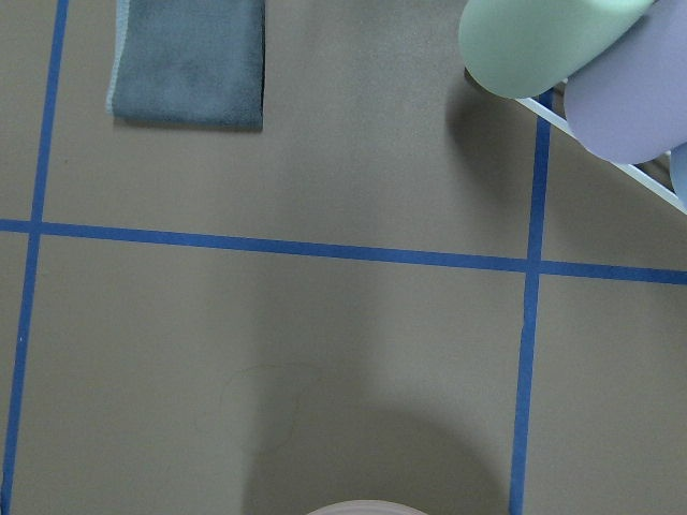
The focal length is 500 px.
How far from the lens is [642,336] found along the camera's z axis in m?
0.356

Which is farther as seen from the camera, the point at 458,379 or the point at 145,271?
the point at 145,271

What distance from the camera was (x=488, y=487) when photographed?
0.362 metres

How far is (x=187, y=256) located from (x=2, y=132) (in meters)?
0.195

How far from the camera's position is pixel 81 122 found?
40.9 cm

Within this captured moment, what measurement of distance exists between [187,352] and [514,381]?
0.822 feet

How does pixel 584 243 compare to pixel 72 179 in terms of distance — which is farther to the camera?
pixel 72 179

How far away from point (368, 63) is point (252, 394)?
0.272 metres

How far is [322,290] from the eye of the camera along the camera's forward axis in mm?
382

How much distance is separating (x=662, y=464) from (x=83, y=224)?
0.475 metres

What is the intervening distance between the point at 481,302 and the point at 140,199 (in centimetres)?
28.0

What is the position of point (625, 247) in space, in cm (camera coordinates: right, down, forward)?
(20.4, -0.6, 36.0)

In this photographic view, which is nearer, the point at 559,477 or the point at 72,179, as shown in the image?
the point at 559,477

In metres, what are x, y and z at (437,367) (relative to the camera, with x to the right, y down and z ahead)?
(0.069, 0.083, 0.370)

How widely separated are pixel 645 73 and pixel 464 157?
0.477 feet

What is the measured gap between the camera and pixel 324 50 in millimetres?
390

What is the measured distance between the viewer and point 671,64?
0.228m

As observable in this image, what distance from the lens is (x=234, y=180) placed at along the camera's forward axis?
0.393m

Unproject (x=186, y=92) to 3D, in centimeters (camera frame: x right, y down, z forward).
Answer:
(-12.5, -12.9, 39.1)

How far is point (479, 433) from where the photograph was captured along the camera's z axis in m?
0.365

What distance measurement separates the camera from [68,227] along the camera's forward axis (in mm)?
406
